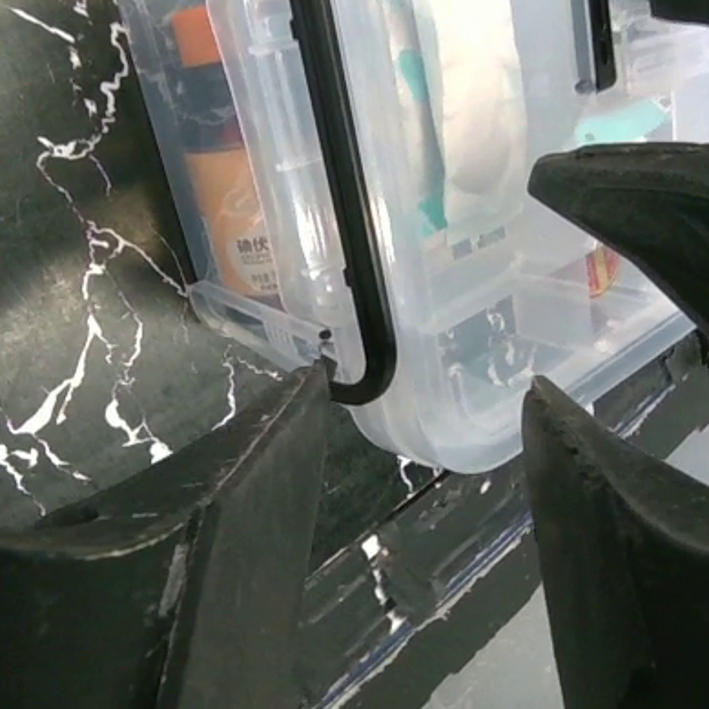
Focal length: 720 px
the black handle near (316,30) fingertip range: 3 inches
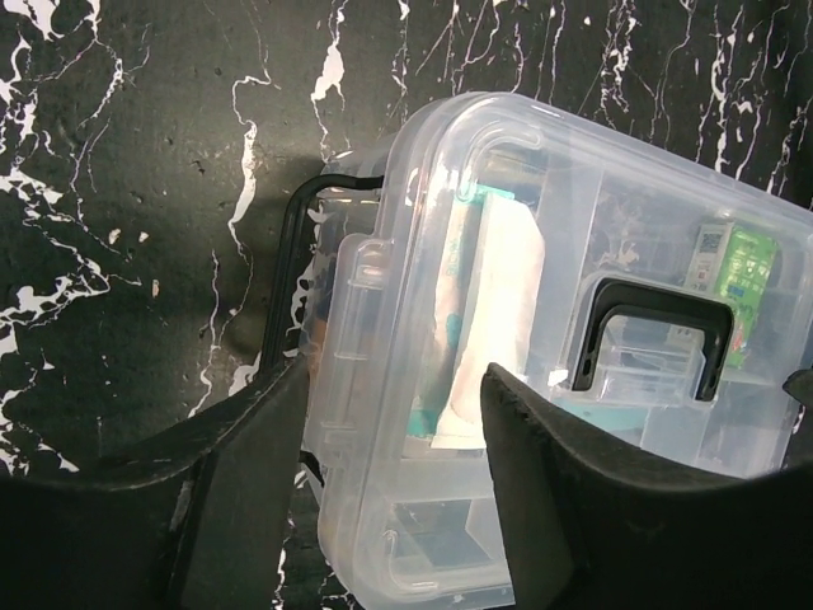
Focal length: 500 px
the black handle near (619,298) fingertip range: 3 inches
